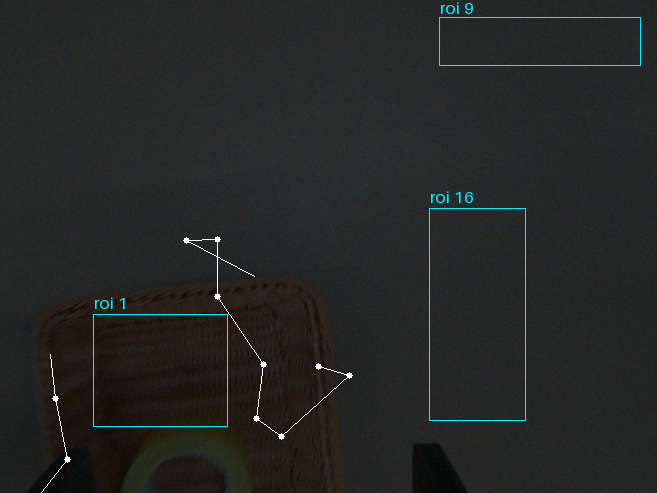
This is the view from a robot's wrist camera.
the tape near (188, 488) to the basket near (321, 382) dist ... 17 centimeters
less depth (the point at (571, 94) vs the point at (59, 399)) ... The point at (59, 399)
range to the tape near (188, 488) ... 49 centimeters
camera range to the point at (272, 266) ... 51 centimeters
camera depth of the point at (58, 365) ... 44 centimeters
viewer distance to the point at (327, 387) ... 46 centimeters
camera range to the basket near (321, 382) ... 45 centimeters
